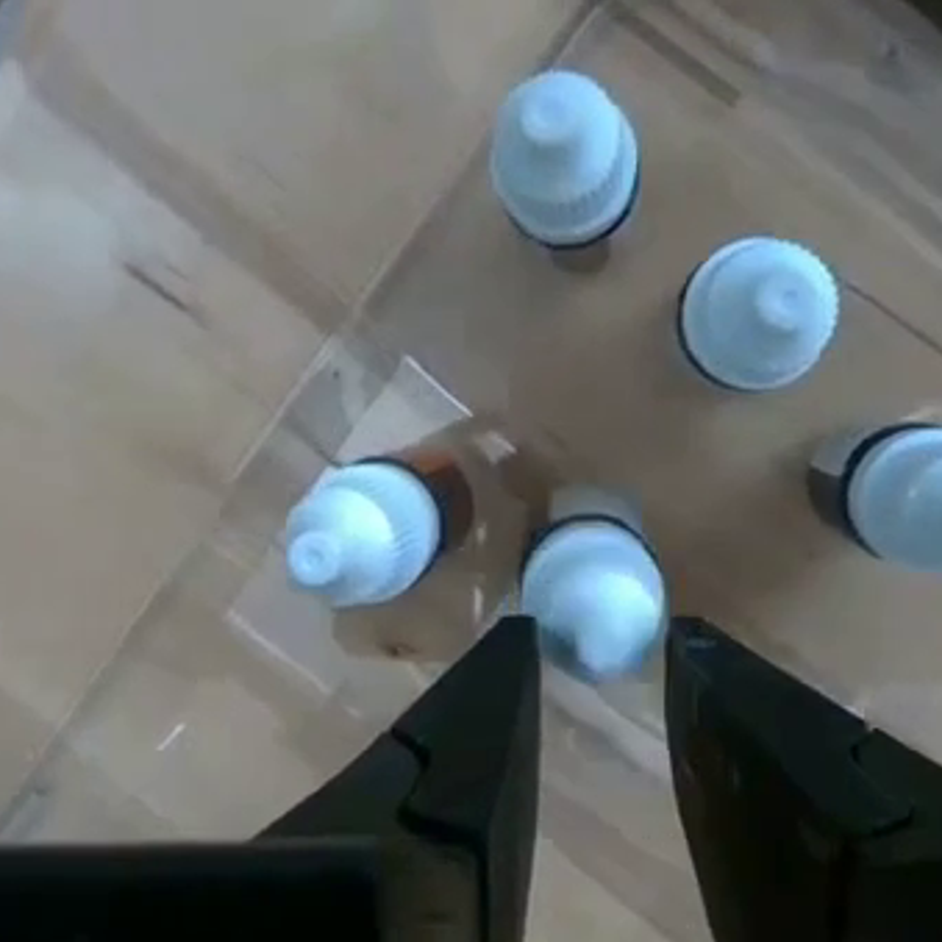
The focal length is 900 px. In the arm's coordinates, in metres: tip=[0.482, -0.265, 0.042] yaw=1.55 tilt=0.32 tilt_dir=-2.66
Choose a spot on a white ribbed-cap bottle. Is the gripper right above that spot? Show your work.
White ribbed-cap bottle: pixel (593, 579)
Spot straight below the gripper: (611, 649)
Offset right in the picture: about -0.002 m
Offset up in the picture: about 0.009 m
Picture right, in the arm's axes = (cos(yaw), sin(yaw)) = (cos(1.55), sin(1.55)) = (0.021, 1.000)
Picture up, in the arm's axes = (-sin(yaw), cos(yaw)) = (-1.000, 0.021)
Move = offset right * picture right + offset up * picture up = -0.002 * (0.021, 1.000) + 0.009 * (-1.000, 0.021) = (-0.009, -0.002) m
New position = tip + move = (0.482, -0.265) + (-0.009, -0.002) = (0.473, -0.267) m
Length of the move = sqrt((-0.009)^2 + (-0.002)^2) = 0.009 m
Lined up (within 0.02 m)? 0.009 < 0.02, so yes
